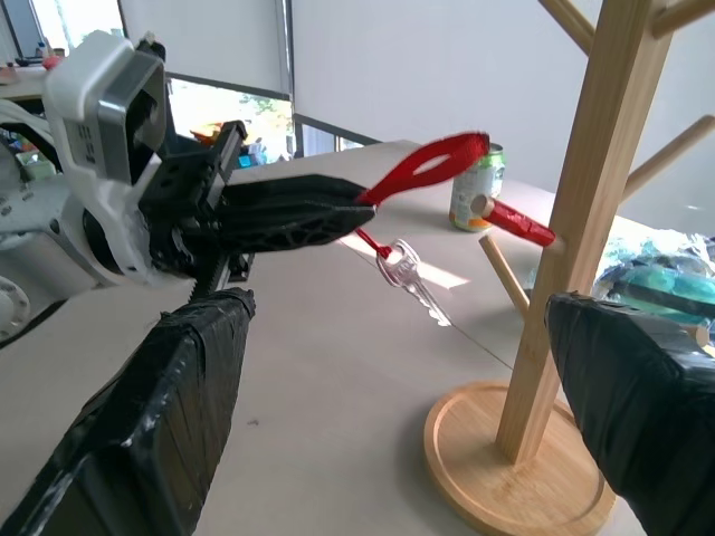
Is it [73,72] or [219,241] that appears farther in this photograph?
[219,241]

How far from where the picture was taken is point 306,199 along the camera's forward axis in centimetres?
19.4

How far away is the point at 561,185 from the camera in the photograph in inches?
8.04

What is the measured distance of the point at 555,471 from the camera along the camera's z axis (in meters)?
0.281

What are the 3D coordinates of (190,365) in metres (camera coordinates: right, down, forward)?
(-0.025, 0.015, 0.068)

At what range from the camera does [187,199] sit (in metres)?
0.183

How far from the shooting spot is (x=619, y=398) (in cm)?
7.2

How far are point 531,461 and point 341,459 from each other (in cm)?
12.6

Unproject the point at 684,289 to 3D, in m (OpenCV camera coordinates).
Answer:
(0.272, 0.018, 0.356)

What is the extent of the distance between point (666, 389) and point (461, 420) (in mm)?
271

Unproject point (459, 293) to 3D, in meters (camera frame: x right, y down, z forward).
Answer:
(0.115, 0.027, 0.470)

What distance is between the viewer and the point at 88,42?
0.529ft

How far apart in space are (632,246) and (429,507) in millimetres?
299

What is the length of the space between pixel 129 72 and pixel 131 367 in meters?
0.144

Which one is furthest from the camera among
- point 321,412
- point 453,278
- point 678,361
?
point 453,278

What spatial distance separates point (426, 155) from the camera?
0.597 feet

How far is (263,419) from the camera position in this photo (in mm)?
328

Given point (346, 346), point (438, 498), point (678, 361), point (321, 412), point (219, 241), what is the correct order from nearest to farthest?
point (678, 361) < point (219, 241) < point (438, 498) < point (321, 412) < point (346, 346)

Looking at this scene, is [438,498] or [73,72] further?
[438,498]

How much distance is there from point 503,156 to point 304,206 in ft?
1.469

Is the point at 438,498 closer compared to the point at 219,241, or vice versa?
the point at 219,241

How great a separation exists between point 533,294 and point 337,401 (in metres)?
0.177

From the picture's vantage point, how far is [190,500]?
2.68 inches
